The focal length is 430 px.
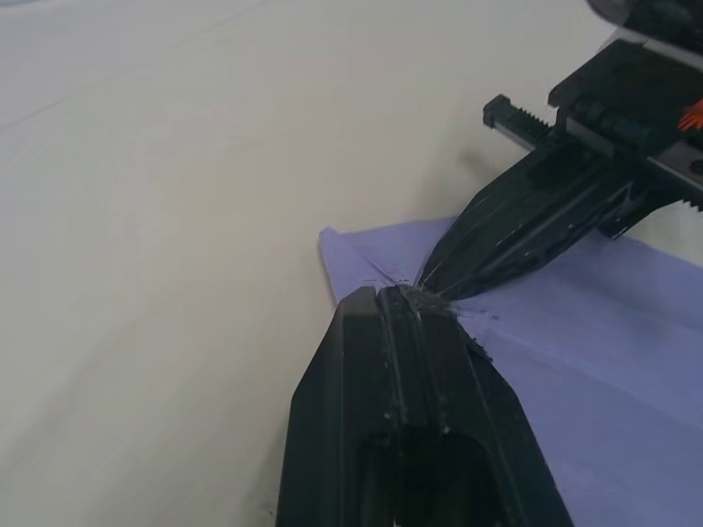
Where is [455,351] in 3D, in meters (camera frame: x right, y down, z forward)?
(0.016, 0.013, 0.065)

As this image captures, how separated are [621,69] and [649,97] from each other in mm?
14

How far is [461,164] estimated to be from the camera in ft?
0.642

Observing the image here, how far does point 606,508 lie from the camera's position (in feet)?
0.328

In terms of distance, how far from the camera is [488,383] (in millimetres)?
65

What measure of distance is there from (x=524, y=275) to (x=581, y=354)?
0.096 ft

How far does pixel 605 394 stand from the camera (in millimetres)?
121

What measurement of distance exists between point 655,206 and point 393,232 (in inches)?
3.43

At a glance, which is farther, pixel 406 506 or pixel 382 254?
pixel 382 254

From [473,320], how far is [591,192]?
0.168 ft

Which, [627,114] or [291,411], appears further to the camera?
[627,114]

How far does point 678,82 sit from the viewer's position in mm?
121

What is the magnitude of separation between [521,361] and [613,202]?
55 millimetres

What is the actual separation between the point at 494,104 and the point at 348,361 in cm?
14.9

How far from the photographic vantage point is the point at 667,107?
0.119 meters

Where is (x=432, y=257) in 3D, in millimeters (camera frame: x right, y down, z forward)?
(24, -2, 131)

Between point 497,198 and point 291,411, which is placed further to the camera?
point 497,198

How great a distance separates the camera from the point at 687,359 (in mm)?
130

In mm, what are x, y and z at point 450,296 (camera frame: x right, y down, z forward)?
(29, 10, 125)

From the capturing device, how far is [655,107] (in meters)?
0.121

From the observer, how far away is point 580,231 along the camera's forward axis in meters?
0.129
